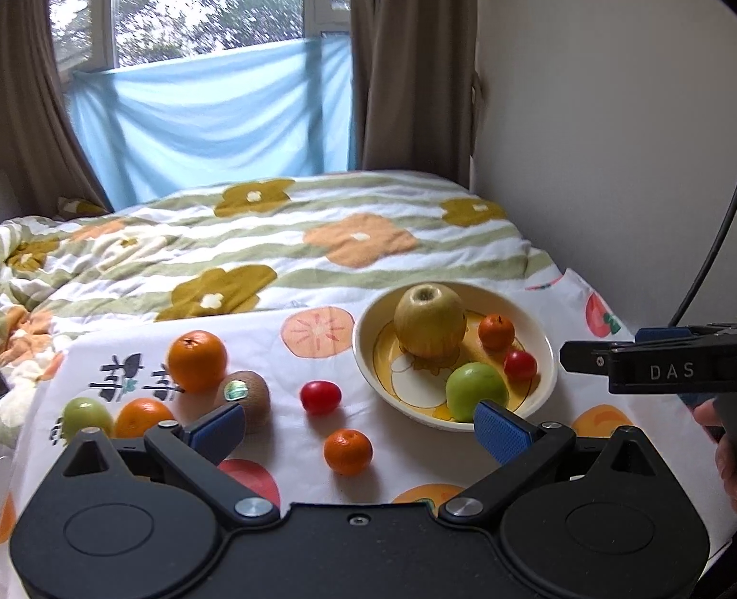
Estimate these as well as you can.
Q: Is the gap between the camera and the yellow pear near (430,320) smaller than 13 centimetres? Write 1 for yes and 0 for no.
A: 0
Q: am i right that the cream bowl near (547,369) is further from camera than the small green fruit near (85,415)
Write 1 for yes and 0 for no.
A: 1
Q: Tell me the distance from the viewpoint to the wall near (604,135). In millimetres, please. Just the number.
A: 736
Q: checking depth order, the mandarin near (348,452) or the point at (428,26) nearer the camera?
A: mandarin near (348,452)
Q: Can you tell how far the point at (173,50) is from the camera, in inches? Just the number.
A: 42.5
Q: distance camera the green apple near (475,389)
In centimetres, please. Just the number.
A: 26.2
